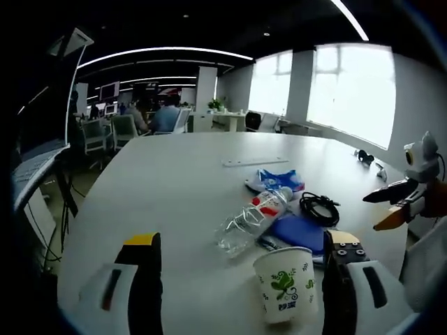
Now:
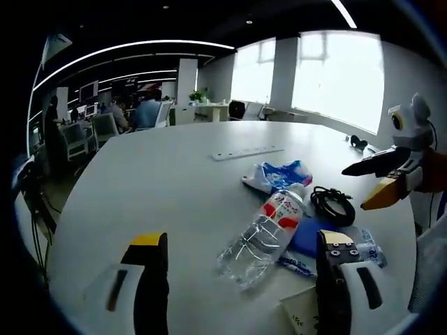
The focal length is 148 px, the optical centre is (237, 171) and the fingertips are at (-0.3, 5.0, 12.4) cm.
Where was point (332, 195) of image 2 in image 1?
[321, 201]
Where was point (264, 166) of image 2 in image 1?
[262, 172]
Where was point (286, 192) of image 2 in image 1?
[273, 192]
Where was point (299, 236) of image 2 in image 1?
[281, 227]
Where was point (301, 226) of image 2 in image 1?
[284, 220]
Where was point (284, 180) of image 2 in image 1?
[280, 185]
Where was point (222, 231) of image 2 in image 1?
[221, 217]
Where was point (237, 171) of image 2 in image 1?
[241, 176]
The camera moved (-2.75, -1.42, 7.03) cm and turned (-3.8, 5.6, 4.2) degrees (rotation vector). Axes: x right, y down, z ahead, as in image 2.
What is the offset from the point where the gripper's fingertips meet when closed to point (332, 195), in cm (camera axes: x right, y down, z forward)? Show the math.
Same point in image 1: (321, 201)
Lens distortion: too large to triangulate
Depth by eye ~ 27.7 cm
Right of the camera ~ 21.0 cm
Down from the camera ~ 5.2 cm
From the fingertips = (right, down, depth) - fingertips = (21.0, 5.2, 27.7) - (-0.3, 5.0, 12.4) = (21.3, 0.2, 15.3) cm
Between the fingers? no
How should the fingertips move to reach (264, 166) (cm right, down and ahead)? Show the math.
Same point in image 1: (262, 172)
Lens distortion: small
With the camera's turn undone = (262, 172) rotated by (3.8, -5.6, -4.2) degrees = (247, 161)
Shift in x = 247 - 264 = -17 px
Pixels from centre = 247 - 237 = 10 px
Depth = (focal length * move right - pixels from centre * move ahead) / shift = (148 * (-2.75) - 10 * 7.03) / (-17) = (-407 - 70.3) / (-17) = -477.3 / (-17) = 28.1 cm
Right of the camera = (x - centre x) * depth / focal length = (264 - 237) * 28.1 / 148 = 5.1 cm
Down from the camera = (y - centre y) * depth / focal length = (166 - 171) * 28.1 / 148 = -0.9 cm
From the fingertips = (right, down, depth) - fingertips = (5.1, -0.9, 28.1) - (-0.3, 5.0, 12.4) = (5.4, -5.9, 15.7) cm
Between the fingers? no
